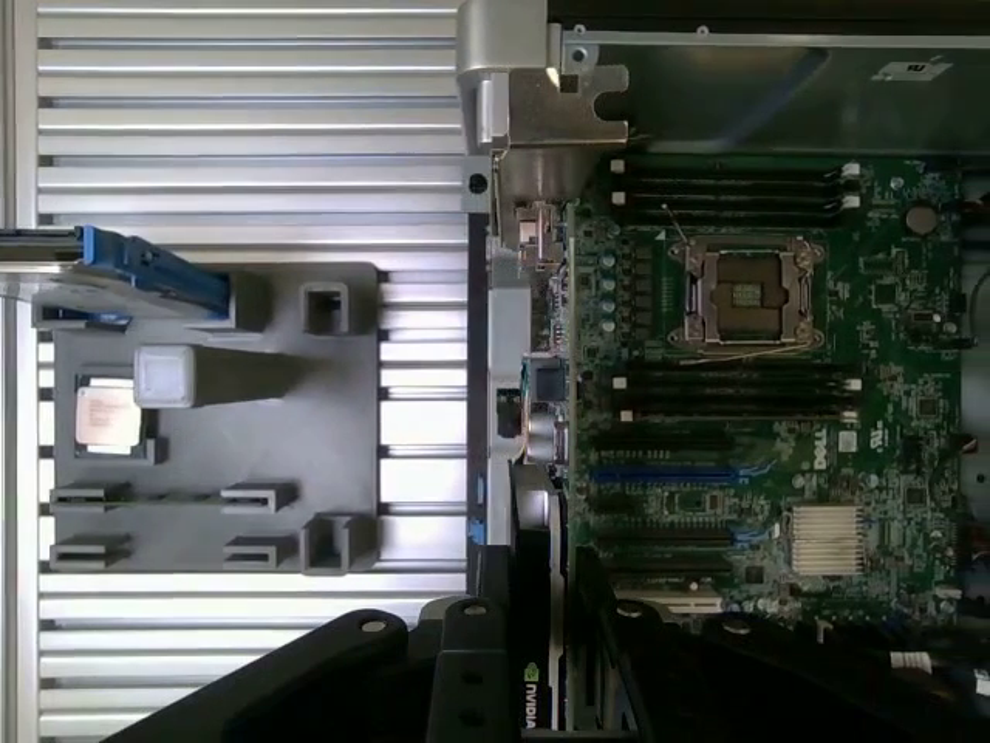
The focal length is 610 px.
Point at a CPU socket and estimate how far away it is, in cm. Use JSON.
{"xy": [747, 285], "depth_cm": 39.2}
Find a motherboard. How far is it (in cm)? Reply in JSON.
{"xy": [758, 313], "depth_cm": 39.1}
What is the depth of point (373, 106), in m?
0.415
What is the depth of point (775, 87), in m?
0.298
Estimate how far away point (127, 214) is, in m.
0.415
